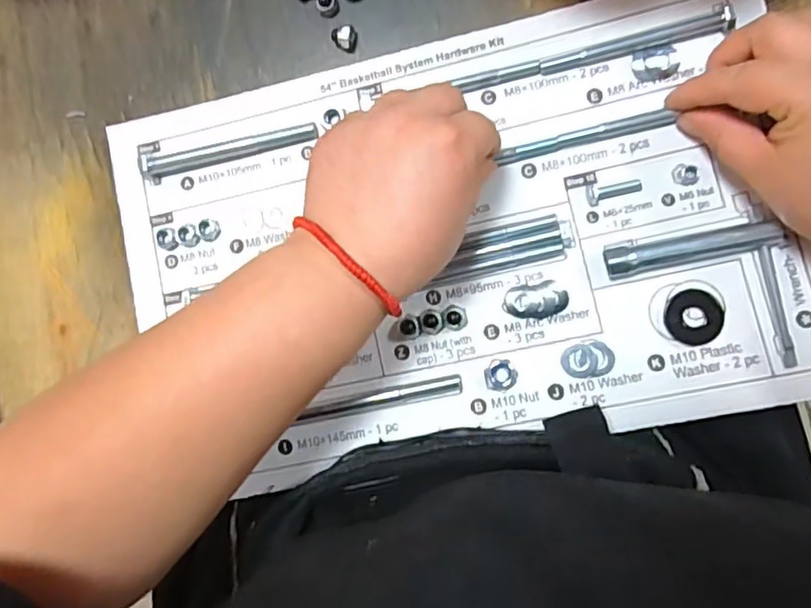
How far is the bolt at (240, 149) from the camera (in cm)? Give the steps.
Endpoints: (140, 169), (318, 136)
True size ≈ 11.2 cm
Size in the image = √((318 - 140)² + (169 - 136)²) = 181 px
Focal length ≈ 600 px
Distance = focal length · true size / size in the image = 600 · 11.2 / 181 = 37.1 cm
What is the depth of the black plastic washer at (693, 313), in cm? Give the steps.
Endpoints: (663, 317), (724, 317)
True size ≈ 3.3 cm
Size in the image = 724 - 663 = 61 px
Distance = focal length · true size / size in the image = 600 · 3.3 / 61 = 32.5 cm
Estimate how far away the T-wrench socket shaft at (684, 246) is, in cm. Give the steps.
Endpoints: (604, 265), (782, 226)
True size ≈ 9.8 cm
Size in the image = √((782 - 604)² + (265 - 226)²) = 182 px
Distance = focal length · true size / size in the image = 600 · 9.8 / 182 = 32.3 cm
